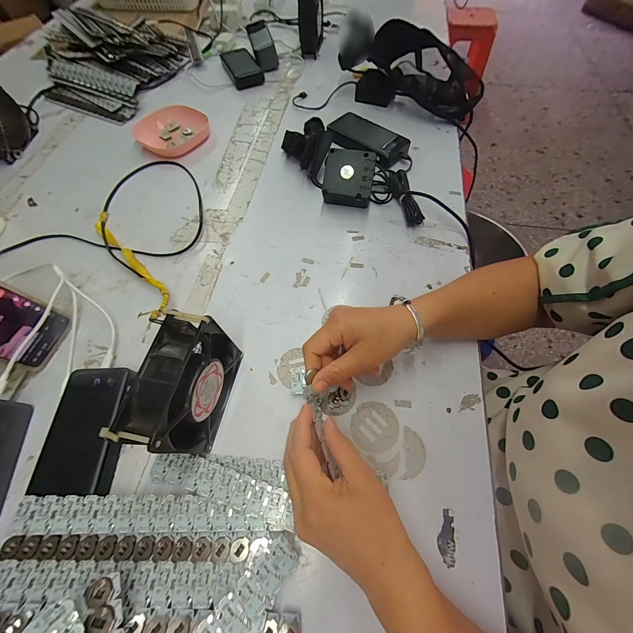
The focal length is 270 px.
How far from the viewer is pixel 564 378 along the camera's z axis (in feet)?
0.756

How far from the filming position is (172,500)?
275 mm

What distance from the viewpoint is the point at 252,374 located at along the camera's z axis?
347 millimetres

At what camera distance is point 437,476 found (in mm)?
290

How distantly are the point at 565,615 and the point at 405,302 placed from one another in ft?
0.833

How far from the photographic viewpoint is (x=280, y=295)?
1.312 ft

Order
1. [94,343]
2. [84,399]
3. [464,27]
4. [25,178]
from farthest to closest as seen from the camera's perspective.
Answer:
[464,27] → [25,178] → [94,343] → [84,399]

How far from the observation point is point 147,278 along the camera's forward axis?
1.339 ft

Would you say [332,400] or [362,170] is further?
[362,170]

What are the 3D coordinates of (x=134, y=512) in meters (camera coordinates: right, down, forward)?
(-0.179, 0.192, 0.267)

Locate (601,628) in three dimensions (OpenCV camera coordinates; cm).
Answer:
(17.1, 18.8, 16.4)

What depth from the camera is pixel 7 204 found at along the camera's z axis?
0.506 metres

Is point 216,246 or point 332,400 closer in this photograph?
point 332,400

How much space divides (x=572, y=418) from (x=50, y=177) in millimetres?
871

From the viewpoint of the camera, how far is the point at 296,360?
1.160ft

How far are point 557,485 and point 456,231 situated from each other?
13.88 inches

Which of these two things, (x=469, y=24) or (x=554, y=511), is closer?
(x=554, y=511)

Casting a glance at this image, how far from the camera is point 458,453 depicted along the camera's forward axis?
29.7cm

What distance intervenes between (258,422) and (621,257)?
38.1 centimetres

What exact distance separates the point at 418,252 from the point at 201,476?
16.14 inches

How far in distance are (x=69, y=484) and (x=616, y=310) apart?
21.42 inches

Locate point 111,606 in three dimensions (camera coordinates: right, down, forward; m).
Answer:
(-0.163, 0.230, 0.216)

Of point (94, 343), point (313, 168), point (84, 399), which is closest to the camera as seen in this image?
point (84, 399)
